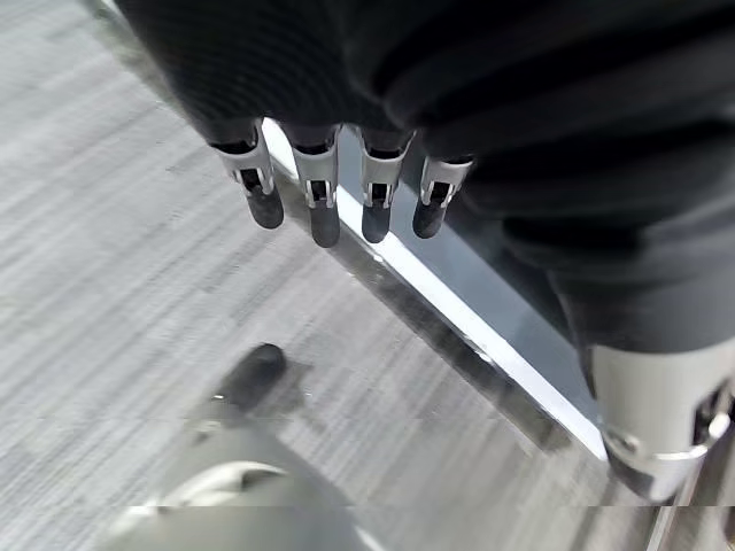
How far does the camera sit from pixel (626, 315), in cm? 6.6 cm
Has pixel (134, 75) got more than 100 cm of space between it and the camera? nope
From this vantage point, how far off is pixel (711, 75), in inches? 1.6 in
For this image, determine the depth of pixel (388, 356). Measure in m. 0.587 m
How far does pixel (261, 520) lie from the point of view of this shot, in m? 0.164 m
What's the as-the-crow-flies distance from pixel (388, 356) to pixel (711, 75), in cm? 56.0 cm
